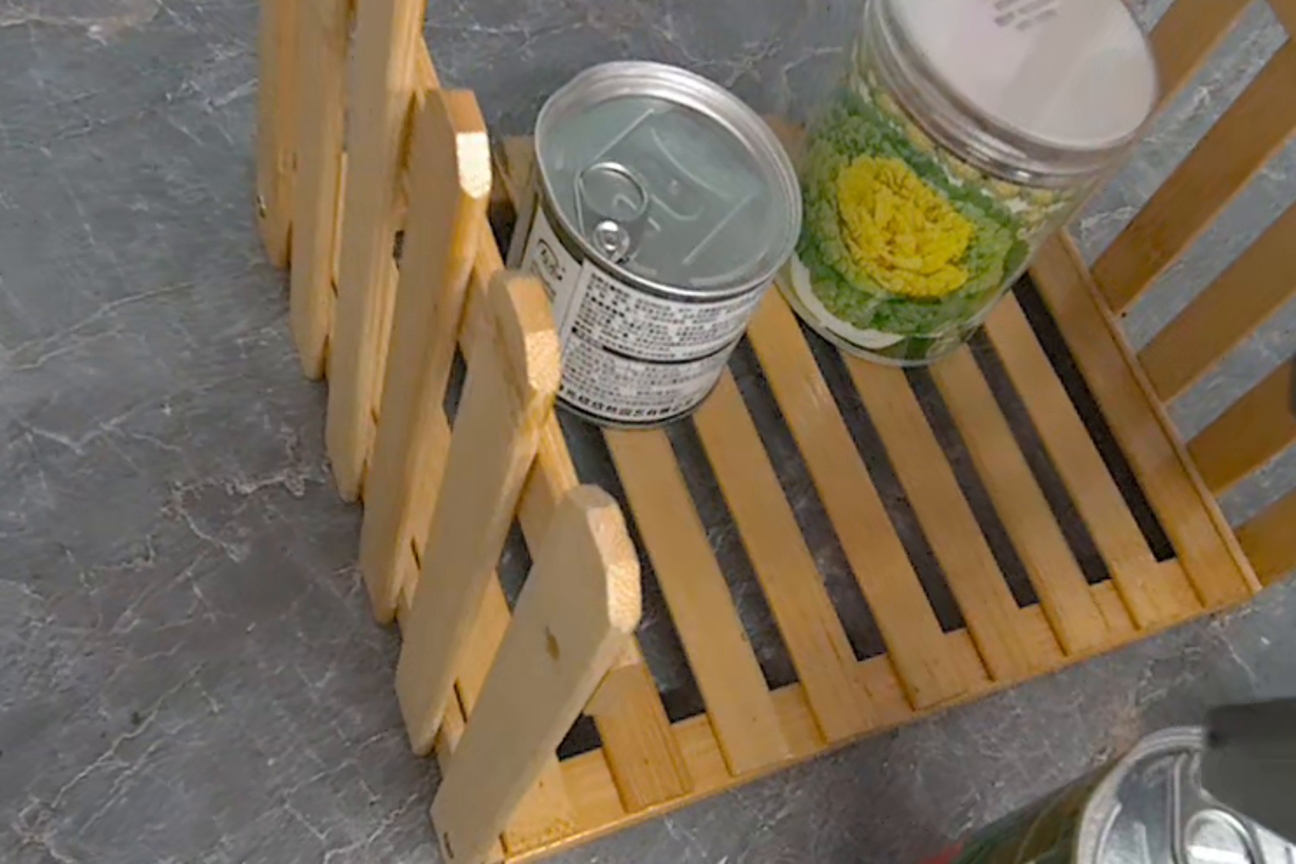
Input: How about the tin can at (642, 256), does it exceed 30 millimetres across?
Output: Yes.
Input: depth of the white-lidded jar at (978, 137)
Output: Roughly 309 millimetres.
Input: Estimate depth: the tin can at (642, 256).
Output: Roughly 302 millimetres.
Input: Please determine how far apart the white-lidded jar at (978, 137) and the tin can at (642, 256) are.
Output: Roughly 94 millimetres.
